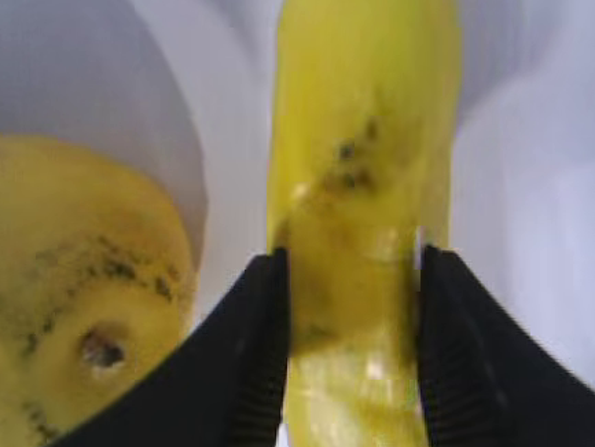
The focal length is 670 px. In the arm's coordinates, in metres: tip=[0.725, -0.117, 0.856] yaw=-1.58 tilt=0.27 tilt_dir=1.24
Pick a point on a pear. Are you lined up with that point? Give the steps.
Pear: pixel (40, 304)
Spot straight below the gripper: (351, 298)
Offset right in the image ≈ -0.054 m
Offset up in the image ≈ -0.001 m
Image right, in the arm's axes = (cos(yaw), sin(yaw)) = (cos(-1.58), sin(-1.58)) = (-0.009, -1.000)
Image up, in the arm's axes = (-sin(yaw), cos(yaw)) = (1.000, -0.009)
Move = offset right · image right + offset up · image up = -0.054 · (-0.009, -1.000) + (-0.001) · (1.000, -0.009) = (-0.001, 0.054) m
Goal = tip + move = (0.725, -0.117) + (-0.001, 0.054) = (0.724, -0.063) m
Distance to move = √((-0.001)² + 0.054²) = 0.054 m
Lined up (within 0.02 m)? 0.054 ≥ 0.02, so no
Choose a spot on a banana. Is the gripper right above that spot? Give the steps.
Banana: pixel (362, 168)
Spot straight below the gripper: (351, 298)
Offset right in the image ≈ 0.002 m
Offset up in the image ≈ 0.027 m
Image right, in the arm's axes = (cos(yaw), sin(yaw)) = (cos(-1.58), sin(-1.58)) = (-0.009, -1.000)
Image up, in the arm's axes = (-sin(yaw), cos(yaw)) = (1.000, -0.009)
Move = offset right · image right + offset up · image up = 0.002 · (-0.009, -1.000) + 0.027 · (1.000, -0.009) = (0.027, -0.002) m
Goal = tip + move = (0.725, -0.117) + (0.027, -0.002) = (0.752, -0.119) m
Distance to move = √(0.027² + (-0.002)²) = 0.027 m
Lined up (within 0.02 m)? 0.027 ≥ 0.02, so no
